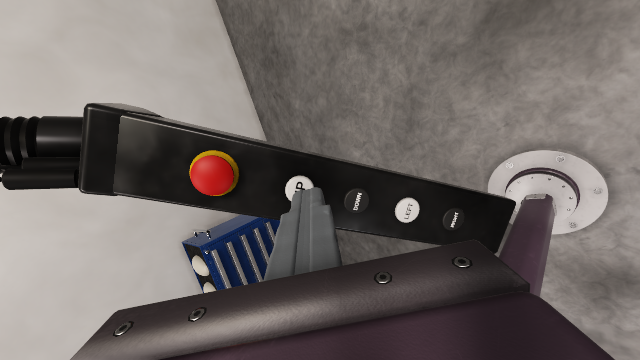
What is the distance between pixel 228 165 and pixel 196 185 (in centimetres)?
2.9

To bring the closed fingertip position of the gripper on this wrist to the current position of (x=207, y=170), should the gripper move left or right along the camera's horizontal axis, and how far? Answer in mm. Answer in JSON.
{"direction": "left", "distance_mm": 79}

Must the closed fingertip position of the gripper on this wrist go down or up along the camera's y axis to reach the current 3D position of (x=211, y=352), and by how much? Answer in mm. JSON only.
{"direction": "down", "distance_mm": 20}

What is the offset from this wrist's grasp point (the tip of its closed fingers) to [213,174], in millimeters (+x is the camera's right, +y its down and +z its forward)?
(-75, -22, 6)

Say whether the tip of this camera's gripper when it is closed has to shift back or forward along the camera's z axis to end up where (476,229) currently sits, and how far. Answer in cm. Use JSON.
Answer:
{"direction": "forward", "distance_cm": 8.5}

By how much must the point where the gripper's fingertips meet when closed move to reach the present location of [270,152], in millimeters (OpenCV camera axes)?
(-34, -41, 24)

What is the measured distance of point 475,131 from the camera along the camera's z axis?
112.7 cm

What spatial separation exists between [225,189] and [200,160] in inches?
1.14

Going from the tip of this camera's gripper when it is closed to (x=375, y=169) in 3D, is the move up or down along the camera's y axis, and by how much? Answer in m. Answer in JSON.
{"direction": "up", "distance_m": 0.028}

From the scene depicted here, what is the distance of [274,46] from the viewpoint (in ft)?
6.10

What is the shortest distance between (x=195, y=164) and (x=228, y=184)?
28 mm

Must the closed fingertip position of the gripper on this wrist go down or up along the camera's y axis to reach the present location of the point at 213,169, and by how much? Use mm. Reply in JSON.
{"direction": "up", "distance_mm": 26}

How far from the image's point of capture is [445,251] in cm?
7.0

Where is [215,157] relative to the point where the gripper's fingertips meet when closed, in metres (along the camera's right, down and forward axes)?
(-0.074, -0.035, 0.007)

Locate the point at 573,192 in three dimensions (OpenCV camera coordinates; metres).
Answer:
(0.900, 0.044, 0.881)

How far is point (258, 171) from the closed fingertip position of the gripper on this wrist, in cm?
5.8

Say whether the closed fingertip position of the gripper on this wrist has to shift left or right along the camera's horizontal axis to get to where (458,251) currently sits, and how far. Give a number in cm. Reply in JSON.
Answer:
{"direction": "right", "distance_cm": 4.5}

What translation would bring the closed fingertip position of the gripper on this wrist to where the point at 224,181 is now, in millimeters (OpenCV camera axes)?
(-67, -17, 9)

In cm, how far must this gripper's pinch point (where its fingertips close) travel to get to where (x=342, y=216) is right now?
6.0

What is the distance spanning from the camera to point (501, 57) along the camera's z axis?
3.223 ft
